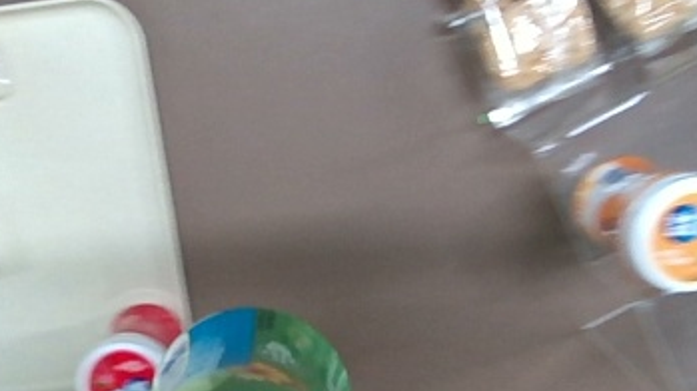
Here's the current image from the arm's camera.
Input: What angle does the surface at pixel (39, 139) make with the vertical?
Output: 90 deg
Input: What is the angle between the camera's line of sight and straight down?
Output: 11 deg
